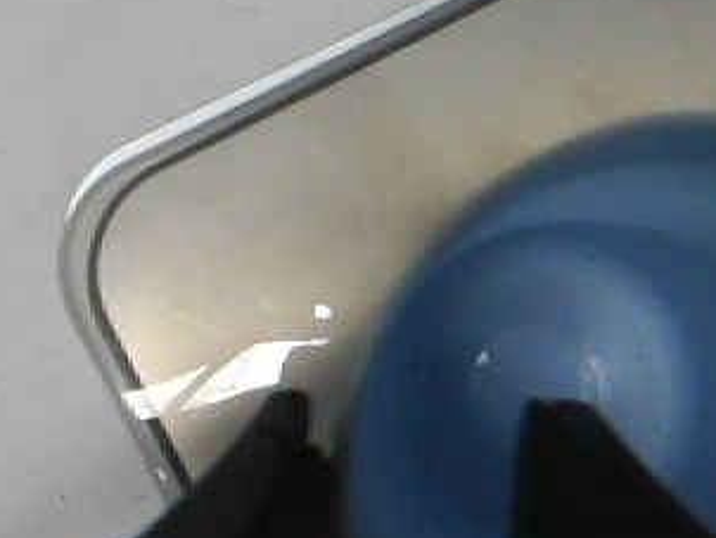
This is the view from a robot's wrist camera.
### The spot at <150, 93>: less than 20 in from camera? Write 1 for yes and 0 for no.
1

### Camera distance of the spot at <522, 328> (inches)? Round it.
7

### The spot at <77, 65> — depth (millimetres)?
241

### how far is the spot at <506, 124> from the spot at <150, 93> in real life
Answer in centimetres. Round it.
8

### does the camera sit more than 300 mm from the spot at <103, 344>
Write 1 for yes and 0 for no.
0

